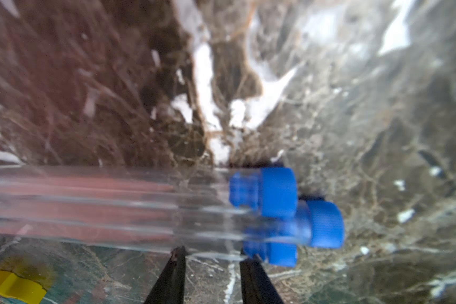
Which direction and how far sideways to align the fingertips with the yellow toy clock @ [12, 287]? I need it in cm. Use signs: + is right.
-19.3
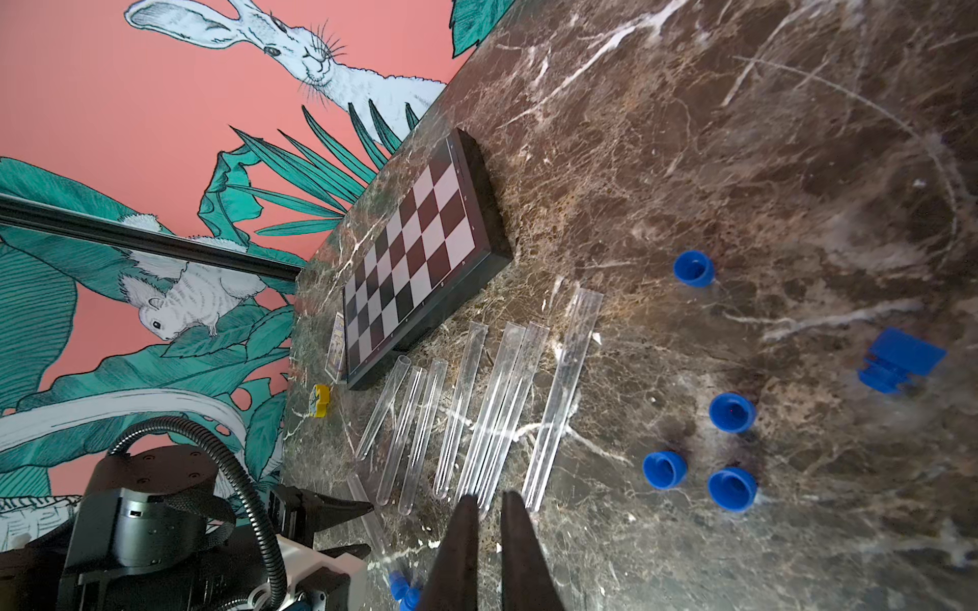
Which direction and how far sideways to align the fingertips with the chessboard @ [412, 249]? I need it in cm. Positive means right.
-7.7
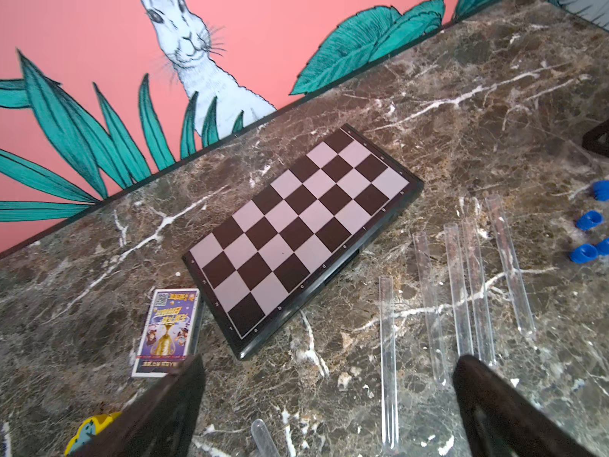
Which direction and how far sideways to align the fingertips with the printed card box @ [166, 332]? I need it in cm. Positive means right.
-17.9
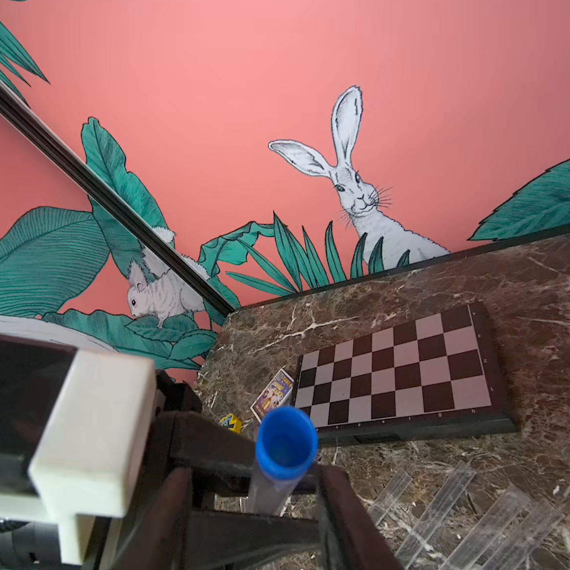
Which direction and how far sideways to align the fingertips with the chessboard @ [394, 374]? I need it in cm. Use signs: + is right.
18.4
